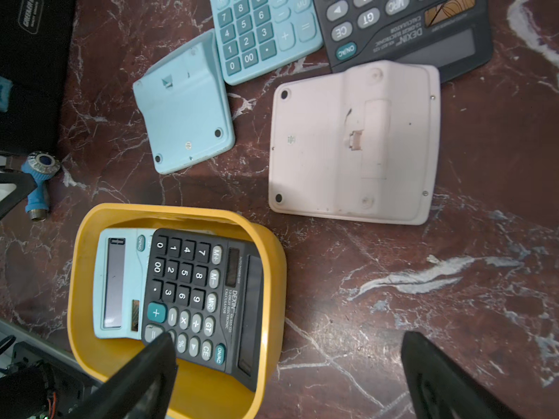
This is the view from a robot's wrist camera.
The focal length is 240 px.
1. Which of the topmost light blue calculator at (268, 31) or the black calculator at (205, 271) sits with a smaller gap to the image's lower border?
the black calculator
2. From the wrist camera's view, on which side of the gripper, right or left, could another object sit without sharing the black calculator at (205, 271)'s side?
right
